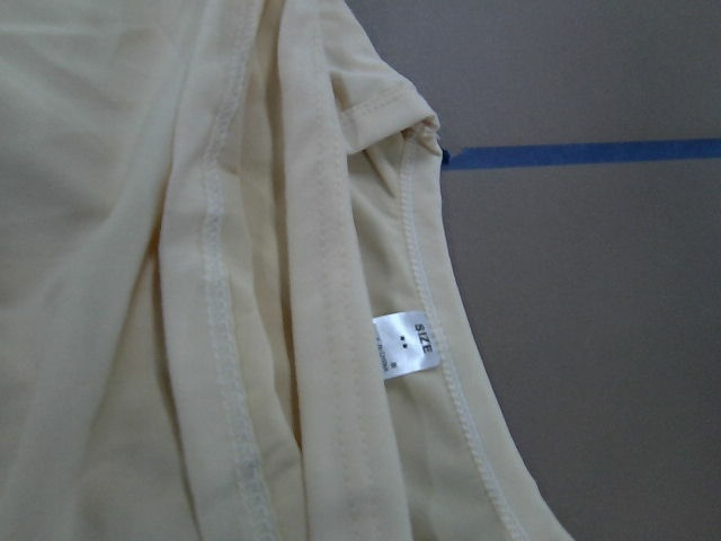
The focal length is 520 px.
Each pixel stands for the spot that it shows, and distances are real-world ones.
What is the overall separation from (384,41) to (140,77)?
0.10 metres

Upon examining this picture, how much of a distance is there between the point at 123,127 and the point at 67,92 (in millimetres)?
19

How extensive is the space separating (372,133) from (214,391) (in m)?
0.11

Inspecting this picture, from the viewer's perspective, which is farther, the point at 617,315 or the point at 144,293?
the point at 617,315

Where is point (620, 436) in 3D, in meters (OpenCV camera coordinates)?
(0.093, 0.060, 0.187)

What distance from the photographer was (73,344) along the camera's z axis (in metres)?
0.15

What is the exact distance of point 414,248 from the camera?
0.627ft

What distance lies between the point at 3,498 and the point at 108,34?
14.7cm

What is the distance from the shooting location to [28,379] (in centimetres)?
15.1

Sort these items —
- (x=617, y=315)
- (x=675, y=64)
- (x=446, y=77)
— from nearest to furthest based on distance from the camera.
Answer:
(x=617, y=315) < (x=446, y=77) < (x=675, y=64)

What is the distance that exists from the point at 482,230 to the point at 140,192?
0.407 ft

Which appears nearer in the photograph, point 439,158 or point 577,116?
point 439,158

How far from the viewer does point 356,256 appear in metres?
0.18

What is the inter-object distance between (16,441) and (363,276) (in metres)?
0.11

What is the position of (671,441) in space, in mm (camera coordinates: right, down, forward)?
(113, 63, 190)

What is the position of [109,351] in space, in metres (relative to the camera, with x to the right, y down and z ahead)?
(-0.074, 0.024, 0.152)

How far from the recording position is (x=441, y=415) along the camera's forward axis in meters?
0.17

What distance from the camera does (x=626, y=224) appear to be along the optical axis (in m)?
0.22

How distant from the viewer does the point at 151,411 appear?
155mm

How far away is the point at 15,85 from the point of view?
15.9 centimetres

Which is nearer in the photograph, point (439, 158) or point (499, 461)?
point (499, 461)

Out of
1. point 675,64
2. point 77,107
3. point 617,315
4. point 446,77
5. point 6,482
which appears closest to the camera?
point 6,482

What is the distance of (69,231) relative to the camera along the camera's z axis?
160mm
